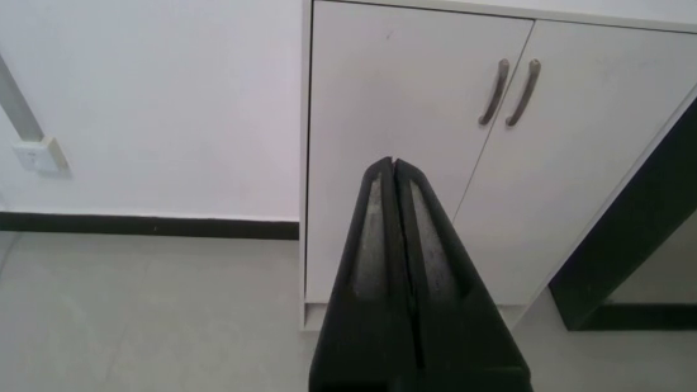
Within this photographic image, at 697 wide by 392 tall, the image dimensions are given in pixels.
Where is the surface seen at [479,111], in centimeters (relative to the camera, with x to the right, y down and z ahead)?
(16.7, -10.9, 52.3)

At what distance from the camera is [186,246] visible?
109.1cm

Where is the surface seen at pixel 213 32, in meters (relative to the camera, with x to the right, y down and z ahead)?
(-0.235, -0.286, 0.725)

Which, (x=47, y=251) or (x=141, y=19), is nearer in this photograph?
(x=141, y=19)

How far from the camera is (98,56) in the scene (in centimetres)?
75.2

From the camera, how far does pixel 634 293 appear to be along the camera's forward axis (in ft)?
2.989

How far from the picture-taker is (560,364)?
98.1 centimetres

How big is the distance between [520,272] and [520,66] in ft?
1.546

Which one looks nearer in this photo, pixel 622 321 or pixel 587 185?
pixel 587 185

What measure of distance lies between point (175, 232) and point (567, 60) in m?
0.975

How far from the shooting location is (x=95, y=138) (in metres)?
0.884

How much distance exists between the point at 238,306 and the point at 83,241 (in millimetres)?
446

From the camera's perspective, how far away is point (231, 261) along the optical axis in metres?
1.074

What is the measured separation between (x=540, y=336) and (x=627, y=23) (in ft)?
2.634

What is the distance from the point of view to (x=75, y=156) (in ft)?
3.010

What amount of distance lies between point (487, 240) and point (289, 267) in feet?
1.775

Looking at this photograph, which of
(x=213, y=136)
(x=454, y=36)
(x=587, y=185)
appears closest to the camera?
(x=454, y=36)

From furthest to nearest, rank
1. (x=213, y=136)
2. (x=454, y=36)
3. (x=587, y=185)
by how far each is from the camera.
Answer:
(x=213, y=136) → (x=587, y=185) → (x=454, y=36)

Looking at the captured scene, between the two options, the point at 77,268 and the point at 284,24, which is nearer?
the point at 284,24

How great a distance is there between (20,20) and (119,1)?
0.578ft

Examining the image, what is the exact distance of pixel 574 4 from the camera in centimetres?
45.6

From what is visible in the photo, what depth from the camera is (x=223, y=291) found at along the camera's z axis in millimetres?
1021

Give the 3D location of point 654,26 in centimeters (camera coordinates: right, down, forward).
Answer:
(34.6, -19.2, 45.5)
